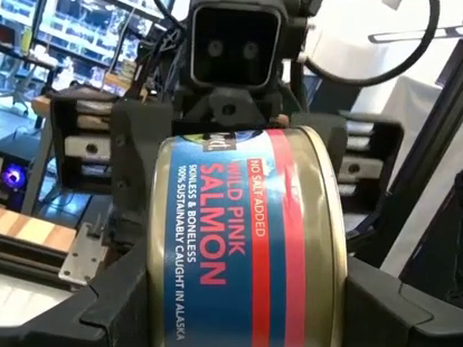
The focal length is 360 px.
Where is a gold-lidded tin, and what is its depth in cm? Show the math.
Position in the image: (249, 268)
Edges: (148, 263), (346, 258)
Size in the image = sqrt((346 - 148)^2 + (263 - 258)^2) = 198 px
Physical size: about 4.5 cm
Depth = focal length * physical size / size in the image = 360 * 4.5 / 198 = 8.2 cm
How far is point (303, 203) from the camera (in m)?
0.09
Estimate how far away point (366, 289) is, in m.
0.07
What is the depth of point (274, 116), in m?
0.20
